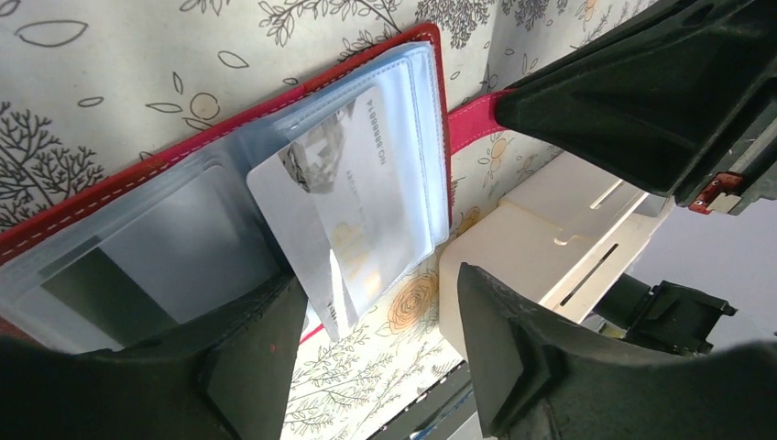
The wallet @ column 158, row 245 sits 4.0 inches from the camera.
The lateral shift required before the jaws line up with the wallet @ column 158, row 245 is 2.3 inches left.
